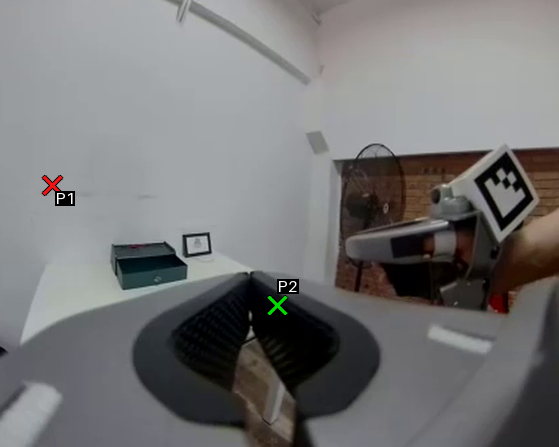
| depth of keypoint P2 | 9.5cm |
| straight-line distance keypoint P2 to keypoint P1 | 88.3cm |
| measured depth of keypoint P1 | 44.8cm |
